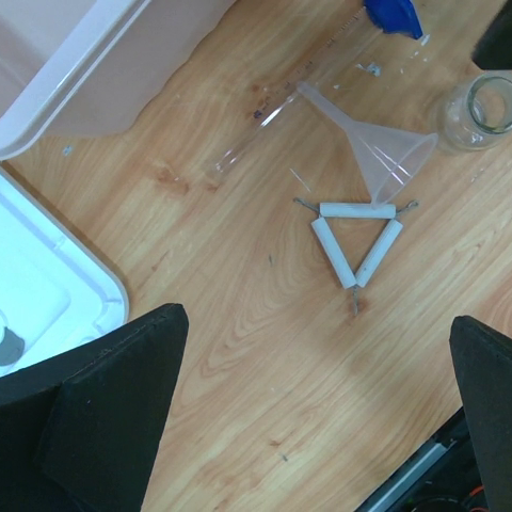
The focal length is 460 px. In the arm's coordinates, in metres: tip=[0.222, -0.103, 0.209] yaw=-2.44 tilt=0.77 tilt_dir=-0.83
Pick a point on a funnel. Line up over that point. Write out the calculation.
Funnel: at (394, 149)
Where the gripper would land: (329, 259)
Offset right in the picture ≈ 0.045 m
Offset up in the picture ≈ 0.080 m
Picture right, in the arm's axes = (cos(yaw), sin(yaw)) = (cos(-2.44), sin(-2.44)) = (-0.764, -0.645)
Picture up, in the arm's axes = (-sin(yaw), cos(yaw)) = (0.645, -0.764)
Move = offset right * picture right + offset up * picture up = 0.045 * (-0.764, -0.645) + 0.080 * (0.645, -0.764) = (0.017, -0.090) m
Goal = tip + move = (0.222, -0.103) + (0.017, -0.090) = (0.239, -0.193) m
Distance to move = sqrt(0.017^2 + (-0.090)^2) = 0.092 m
Lined up to begin with (within 0.02 m)? 0.092 >= 0.02, so no
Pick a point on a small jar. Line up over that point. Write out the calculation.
Small jar: at (481, 109)
Where the gripper would land: (329, 259)
Offset right in the picture ≈ 0.083 m
Offset up in the picture ≈ 0.092 m
Picture right, in the arm's axes = (cos(yaw), sin(yaw)) = (cos(-2.44), sin(-2.44)) = (-0.764, -0.645)
Picture up, in the arm's axes = (-sin(yaw), cos(yaw)) = (0.645, -0.764)
Move = offset right * picture right + offset up * picture up = 0.083 * (-0.764, -0.645) + 0.092 * (0.645, -0.764) = (-0.004, -0.124) m
Goal = tip + move = (0.222, -0.103) + (-0.004, -0.124) = (0.218, -0.227) m
Distance to move = sqrt((-0.004)^2 + (-0.124)^2) = 0.124 m
Lined up to begin with (within 0.02 m)? 0.124 >= 0.02, so no
